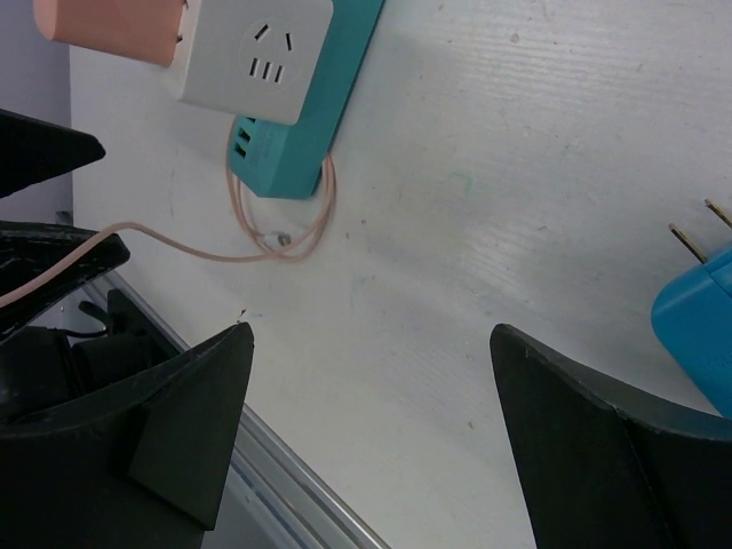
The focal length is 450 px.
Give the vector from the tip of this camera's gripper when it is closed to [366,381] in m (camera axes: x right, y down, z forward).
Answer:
(-0.004, 0.043, 0.124)

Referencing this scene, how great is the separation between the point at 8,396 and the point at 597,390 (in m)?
0.417

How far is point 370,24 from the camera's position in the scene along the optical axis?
224 millimetres

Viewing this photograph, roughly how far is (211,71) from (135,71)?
29.6cm

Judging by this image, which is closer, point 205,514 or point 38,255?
point 205,514

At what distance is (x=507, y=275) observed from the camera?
0.668ft

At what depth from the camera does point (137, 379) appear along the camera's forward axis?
0.097 metres

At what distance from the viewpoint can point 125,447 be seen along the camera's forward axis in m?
0.075

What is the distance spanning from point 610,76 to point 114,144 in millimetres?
474

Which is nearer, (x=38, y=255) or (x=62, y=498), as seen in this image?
(x=62, y=498)

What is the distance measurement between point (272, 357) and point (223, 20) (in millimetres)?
226

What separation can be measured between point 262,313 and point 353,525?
0.524 ft

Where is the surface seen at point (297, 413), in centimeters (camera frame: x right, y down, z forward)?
(-5.6, 9.5, 32.5)

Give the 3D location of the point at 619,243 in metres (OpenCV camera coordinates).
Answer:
(0.094, -0.015, 0.171)

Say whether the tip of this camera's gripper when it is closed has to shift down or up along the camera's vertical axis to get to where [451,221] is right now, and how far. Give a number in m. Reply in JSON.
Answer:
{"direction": "up", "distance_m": 0.047}

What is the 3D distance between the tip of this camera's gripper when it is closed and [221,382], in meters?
0.050

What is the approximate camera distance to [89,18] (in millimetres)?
158

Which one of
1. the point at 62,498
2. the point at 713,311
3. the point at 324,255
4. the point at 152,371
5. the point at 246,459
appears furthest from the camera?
the point at 246,459

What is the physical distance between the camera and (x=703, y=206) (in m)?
0.152

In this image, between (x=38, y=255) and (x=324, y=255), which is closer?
(x=38, y=255)

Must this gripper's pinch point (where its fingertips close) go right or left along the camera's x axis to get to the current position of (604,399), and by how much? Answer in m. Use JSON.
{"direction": "right", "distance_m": 0.045}

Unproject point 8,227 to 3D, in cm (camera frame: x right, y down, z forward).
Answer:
(-12.9, -1.9, 15.6)

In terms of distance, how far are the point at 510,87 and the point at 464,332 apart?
0.371 ft

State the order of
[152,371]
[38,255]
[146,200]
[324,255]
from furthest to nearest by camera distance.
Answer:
[146,200] → [324,255] → [38,255] → [152,371]

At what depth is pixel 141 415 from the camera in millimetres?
80

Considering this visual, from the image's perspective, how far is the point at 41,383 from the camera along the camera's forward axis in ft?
1.166

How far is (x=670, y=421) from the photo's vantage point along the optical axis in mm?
70
